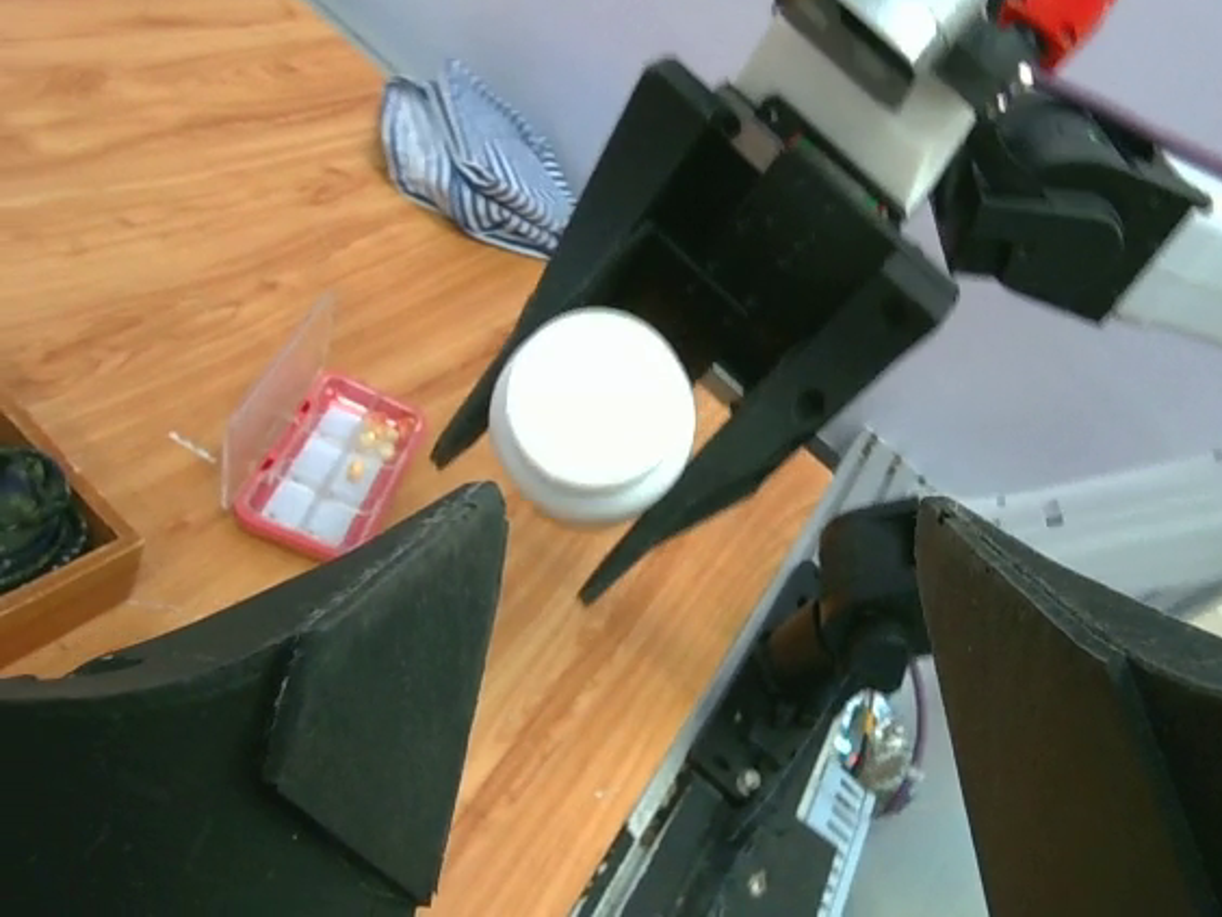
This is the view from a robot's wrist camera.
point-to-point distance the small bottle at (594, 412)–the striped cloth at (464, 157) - 551mm
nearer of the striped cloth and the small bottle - the small bottle
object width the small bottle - 46mm
